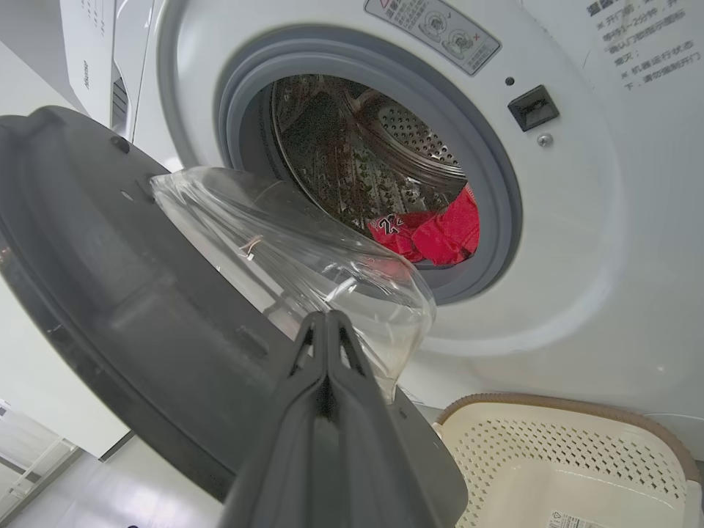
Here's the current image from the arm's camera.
distance camera to pixel (187, 88):
14.7 inches.
distance pixel (694, 500) to pixel (571, 450):
8.0 inches.
pixel (571, 450) observed depth:
19.2 inches.
nearest to cam (pixel (468, 405)|pixel (606, 366)):
Pixel (606, 366).
pixel (550, 22) range from camera:
7.4 inches.
